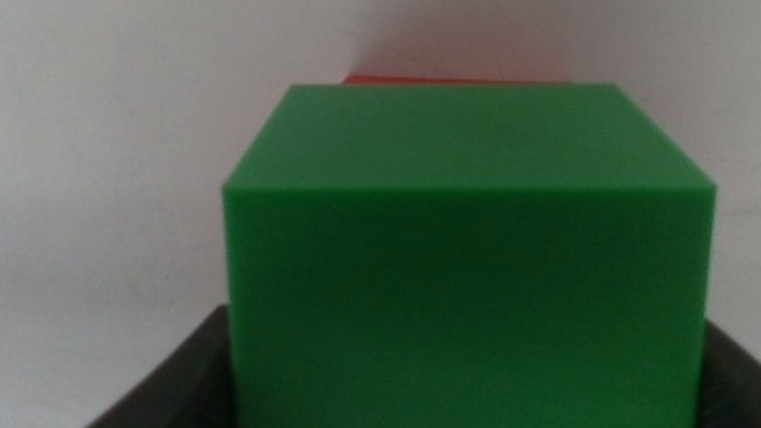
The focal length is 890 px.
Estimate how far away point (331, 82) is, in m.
0.194
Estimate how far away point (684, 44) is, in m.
0.188
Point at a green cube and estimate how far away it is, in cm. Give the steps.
Location: (466, 300)
Edges: (228, 289), (706, 289)
Span in pixels = 706 - 228 = 478 px
Real span ≈ 5.3 cm
Depth = focal length * real span / span in pixels = 890 * 5.3 / 478 = 9.9 cm
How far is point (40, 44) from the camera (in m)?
0.195
